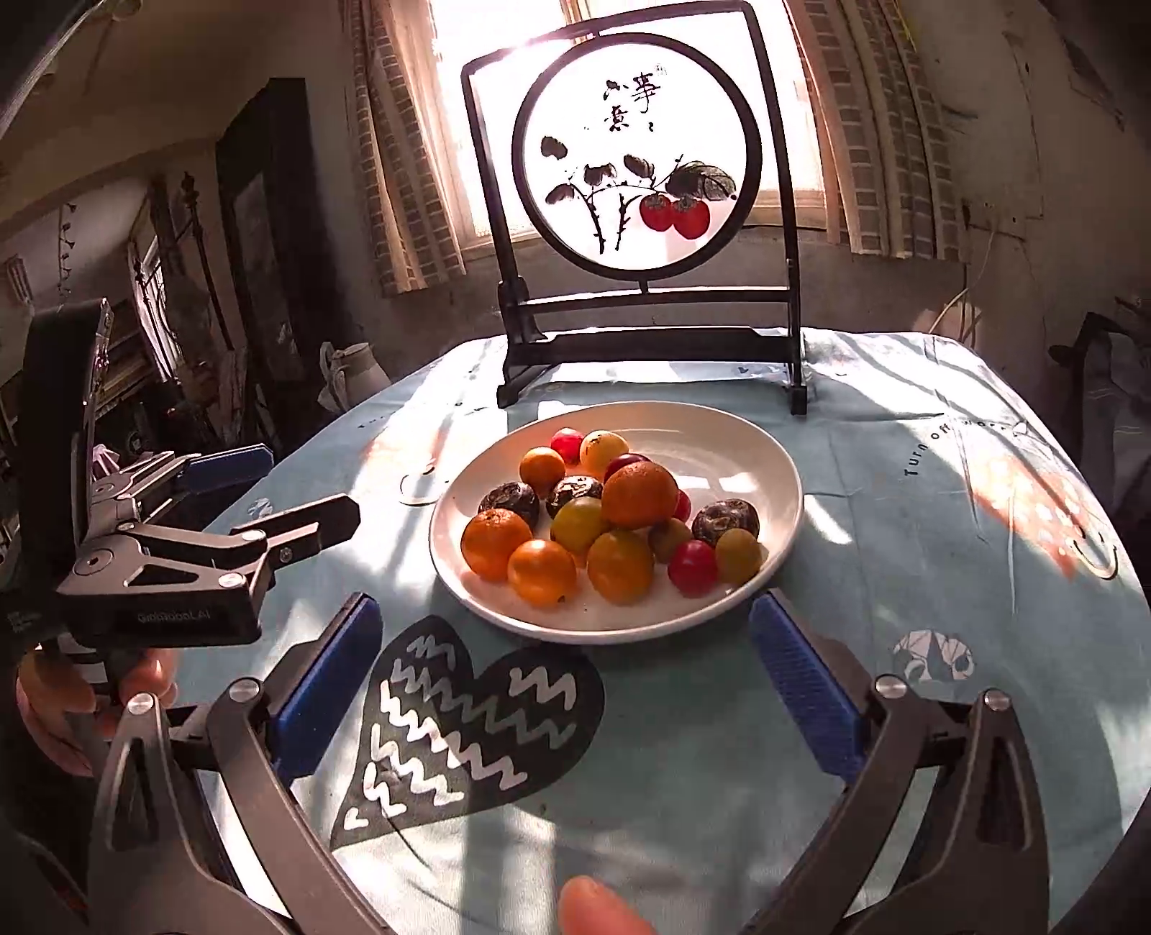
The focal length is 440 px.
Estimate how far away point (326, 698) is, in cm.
7.7
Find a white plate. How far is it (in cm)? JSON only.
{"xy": [764, 460], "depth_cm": 30.8}
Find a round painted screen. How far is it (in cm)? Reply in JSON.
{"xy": [638, 149], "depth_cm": 37.9}
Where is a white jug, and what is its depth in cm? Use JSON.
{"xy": [352, 369], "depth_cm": 104.1}
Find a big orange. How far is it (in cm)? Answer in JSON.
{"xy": [638, 495], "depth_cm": 24.6}
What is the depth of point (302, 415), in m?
1.650
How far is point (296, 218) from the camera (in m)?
1.234
